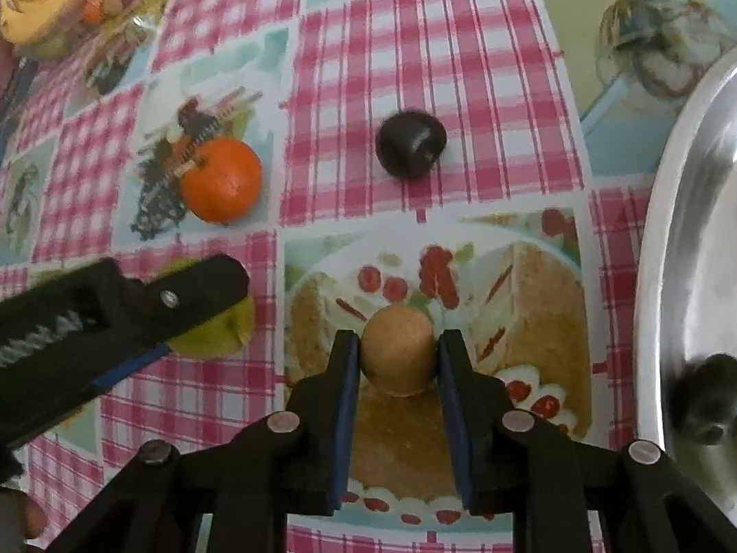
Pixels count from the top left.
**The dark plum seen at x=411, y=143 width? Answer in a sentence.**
To grasp the dark plum seen at x=411, y=143, the gripper must open about 2.4 cm.

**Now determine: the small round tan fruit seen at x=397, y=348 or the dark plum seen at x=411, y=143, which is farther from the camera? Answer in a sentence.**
Measured from the camera, the farther of the small round tan fruit seen at x=397, y=348 and the dark plum seen at x=411, y=143 is the dark plum.

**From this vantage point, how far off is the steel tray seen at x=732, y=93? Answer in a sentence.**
Seen from the camera, the steel tray seen at x=732, y=93 lies at a depth of 10.5 cm.

